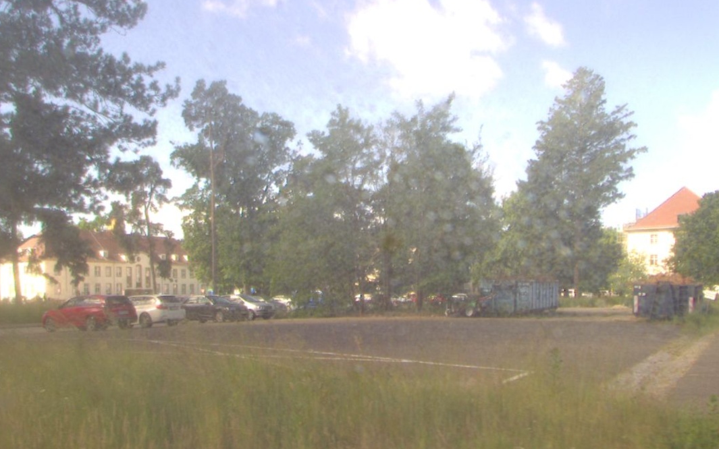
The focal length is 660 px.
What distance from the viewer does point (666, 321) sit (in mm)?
27797

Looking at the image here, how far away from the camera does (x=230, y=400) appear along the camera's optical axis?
5340 mm

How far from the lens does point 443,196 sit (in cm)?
3099

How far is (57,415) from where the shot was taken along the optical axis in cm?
512

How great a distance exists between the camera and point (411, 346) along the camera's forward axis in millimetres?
15708

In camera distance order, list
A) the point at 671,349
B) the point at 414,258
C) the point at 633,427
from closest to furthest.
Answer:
the point at 633,427, the point at 671,349, the point at 414,258

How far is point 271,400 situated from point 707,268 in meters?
72.1

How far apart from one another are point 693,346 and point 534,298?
47.8 feet

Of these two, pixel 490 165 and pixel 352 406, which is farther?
pixel 490 165

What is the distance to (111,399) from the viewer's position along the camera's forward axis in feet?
19.6

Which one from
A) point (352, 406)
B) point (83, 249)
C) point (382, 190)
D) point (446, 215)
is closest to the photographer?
point (352, 406)

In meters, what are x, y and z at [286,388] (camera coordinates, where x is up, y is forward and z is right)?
(-1.59, 6.54, -0.74)

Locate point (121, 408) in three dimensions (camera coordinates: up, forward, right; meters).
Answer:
(-1.50, 5.42, -2.02)

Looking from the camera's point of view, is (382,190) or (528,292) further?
(382,190)

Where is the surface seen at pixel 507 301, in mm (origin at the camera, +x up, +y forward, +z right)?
(-3615, 32308, 7167)

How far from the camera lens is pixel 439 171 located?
3220 centimetres

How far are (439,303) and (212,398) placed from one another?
29.1 meters

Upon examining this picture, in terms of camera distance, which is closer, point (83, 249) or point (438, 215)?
point (438, 215)

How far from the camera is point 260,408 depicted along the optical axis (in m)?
5.57

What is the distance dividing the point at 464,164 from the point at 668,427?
2882 cm

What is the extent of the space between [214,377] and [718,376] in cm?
971

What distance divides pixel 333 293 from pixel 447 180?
858 cm

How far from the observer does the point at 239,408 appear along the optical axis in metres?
5.45
